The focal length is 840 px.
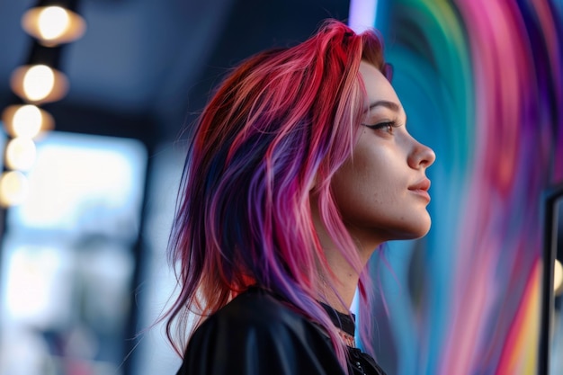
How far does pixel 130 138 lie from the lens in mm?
6578

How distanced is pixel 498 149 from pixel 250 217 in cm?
65

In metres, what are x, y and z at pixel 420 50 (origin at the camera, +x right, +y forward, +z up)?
(0.31, 1.89, 0.31)

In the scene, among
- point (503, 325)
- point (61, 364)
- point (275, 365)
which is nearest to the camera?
point (275, 365)

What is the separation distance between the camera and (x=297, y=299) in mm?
1198

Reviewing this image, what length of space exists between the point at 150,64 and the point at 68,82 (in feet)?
3.01

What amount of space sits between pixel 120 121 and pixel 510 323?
210 inches

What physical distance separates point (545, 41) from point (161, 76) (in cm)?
435

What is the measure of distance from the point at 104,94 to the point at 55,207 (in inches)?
36.7

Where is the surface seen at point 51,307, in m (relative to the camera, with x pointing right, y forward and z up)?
(-1.64, 6.02, -0.86)

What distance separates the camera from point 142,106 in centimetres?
645

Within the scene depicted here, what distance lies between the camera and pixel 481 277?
1660mm

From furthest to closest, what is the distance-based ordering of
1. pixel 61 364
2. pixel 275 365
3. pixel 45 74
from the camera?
1. pixel 61 364
2. pixel 45 74
3. pixel 275 365

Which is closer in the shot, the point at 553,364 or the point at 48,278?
the point at 553,364

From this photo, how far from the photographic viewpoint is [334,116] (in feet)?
4.43

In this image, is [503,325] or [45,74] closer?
[503,325]

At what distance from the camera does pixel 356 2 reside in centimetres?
204

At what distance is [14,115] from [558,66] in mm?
4060

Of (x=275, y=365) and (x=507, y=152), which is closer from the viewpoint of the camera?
(x=275, y=365)

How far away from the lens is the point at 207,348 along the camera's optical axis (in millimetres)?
1167

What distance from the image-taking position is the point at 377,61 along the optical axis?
155cm

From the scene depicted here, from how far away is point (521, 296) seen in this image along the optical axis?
1.57 metres

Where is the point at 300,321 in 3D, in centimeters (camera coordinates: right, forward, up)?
(3, 118, -19)
